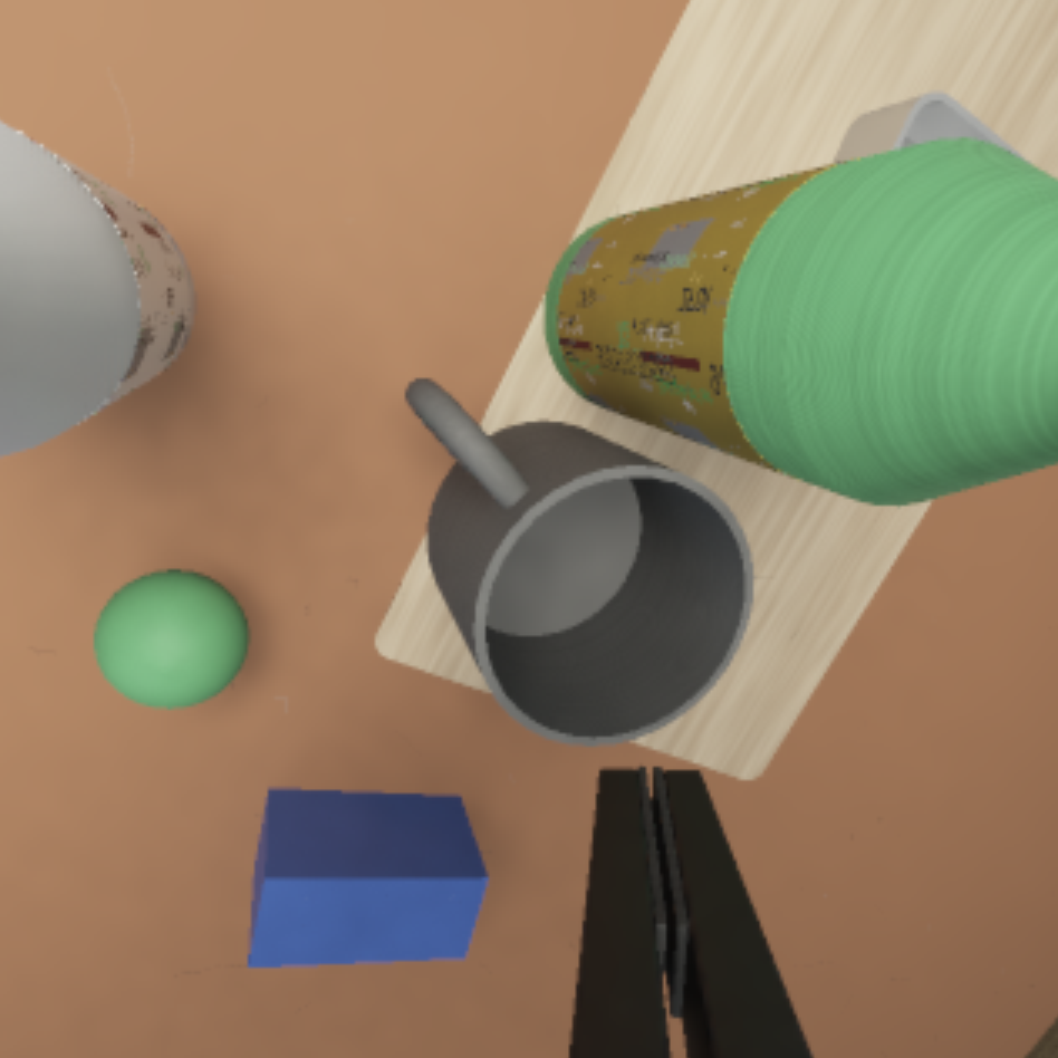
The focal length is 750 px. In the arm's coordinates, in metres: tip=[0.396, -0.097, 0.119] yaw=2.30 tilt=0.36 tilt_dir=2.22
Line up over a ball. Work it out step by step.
Ball: at (172, 637)
Going straight down, the gripper lands at: (490, 579)
Gap right in the image ≈ -0.085 m
Gap up in the image ≈ -0.021 m
Image right, in the arm's axes = (cos(yaw), sin(yaw)) = (cos(2.30), sin(2.30)) = (-0.666, 0.746)
Image up, in the arm's axes = (-sin(yaw), cos(yaw)) = (-0.746, -0.666)
Move = gap right * image right + gap up * image up = -0.085 * (-0.666, 0.746) + (-0.021) * (-0.746, -0.666) = (0.072, -0.049) m
New position = tip + move = (0.396, -0.097) + (0.072, -0.049) = (0.468, -0.146) m
Distance to move = sqrt(0.072^2 + (-0.049)^2) = 0.087 m
Already lined up (within 0.02 m)? 0.087 >= 0.02, so no
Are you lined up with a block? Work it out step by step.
Block: at (363, 878)
Going straight down, the gripper lands at: (490, 579)
Gap right in the image ≈ -0.040 m
Gap up in the image ≈ -0.113 m
Image right, in the arm's axes = (cos(yaw), sin(yaw)) = (cos(2.30), sin(2.30)) = (-0.666, 0.746)
Image up, in the arm's axes = (-sin(yaw), cos(yaw)) = (-0.746, -0.666)
Move = gap right * image right + gap up * image up = -0.040 * (-0.666, 0.746) + (-0.113) * (-0.746, -0.666) = (0.111, 0.045) m
New position = tip + move = (0.396, -0.097) + (0.111, 0.045) = (0.507, -0.052) m
Distance to move = sqrt(0.111^2 + 0.045^2) = 0.120 m
Lined up (within 0.02 m)? 0.120 >= 0.02, so no
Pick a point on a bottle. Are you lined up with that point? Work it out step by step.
Bottle: at (979, 329)
Going straight down, the gripper lands at: (490, 579)
Gap right in the image ≈ 0.054 m
Gap up in the image ≈ 0.065 m
Image right, in the arm's axes = (cos(yaw), sin(yaw)) = (cos(2.30), sin(2.30)) = (-0.666, 0.746)
Image up, in the arm's axes = (-sin(yaw), cos(yaw)) = (-0.746, -0.666)
Move = gap right * image right + gap up * image up = 0.054 * (-0.666, 0.746) + 0.065 * (-0.746, -0.666) = (-0.084, -0.003) m
New position = tip + move = (0.396, -0.097) + (-0.084, -0.003) = (0.312, -0.100) m
Distance to move = sqrt((-0.084)^2 + (-0.003)^2) = 0.084 m
Lined up (within 0.02 m)? 0.084 >= 0.02, so no
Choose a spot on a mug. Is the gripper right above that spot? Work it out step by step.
Mug: at (587, 574)
Going straight down, the gripper lands at: (490, 579)
Gap right in the image ≈ 0.056 m
Gap up in the image ≈ -0.031 m
Image right, in the arm's axes = (cos(yaw), sin(yaw)) = (cos(2.30), sin(2.30)) = (-0.666, 0.746)
Image up, in the arm's axes = (-sin(yaw), cos(yaw)) = (-0.746, -0.666)
Move = gap right * image right + gap up * image up = 0.056 * (-0.666, 0.746) + (-0.031) * (-0.746, -0.666) = (-0.014, 0.062) m
New position = tip + move = (0.396, -0.097) + (-0.014, 0.062) = (0.382, -0.035) m
Distance to move = sqrt((-0.014)^2 + 0.062^2) = 0.064 m
Lined up (within 0.02 m)? 0.064 >= 0.02, so no
